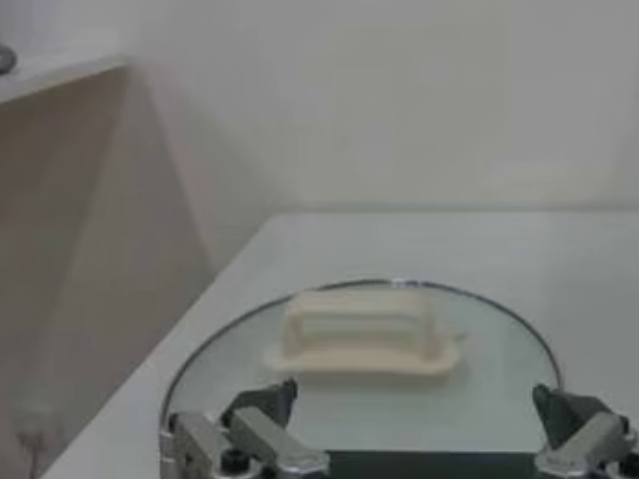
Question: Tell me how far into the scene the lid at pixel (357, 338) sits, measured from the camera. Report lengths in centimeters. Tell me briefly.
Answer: The distance between the lens and the lid at pixel (357, 338) is 41.3 centimeters.

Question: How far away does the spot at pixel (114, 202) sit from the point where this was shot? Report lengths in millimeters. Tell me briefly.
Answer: In camera coordinates, the spot at pixel (114, 202) has a depth of 847 millimeters.

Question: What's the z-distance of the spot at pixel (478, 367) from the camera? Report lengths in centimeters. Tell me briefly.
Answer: From the viewpoint of this photo, the spot at pixel (478, 367) is 42.6 centimeters away.

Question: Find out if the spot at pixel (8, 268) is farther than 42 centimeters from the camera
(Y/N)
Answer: Y

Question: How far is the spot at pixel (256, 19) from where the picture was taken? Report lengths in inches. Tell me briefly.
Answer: The depth of the spot at pixel (256, 19) is 27.2 inches.

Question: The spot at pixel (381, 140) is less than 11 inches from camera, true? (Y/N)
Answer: N

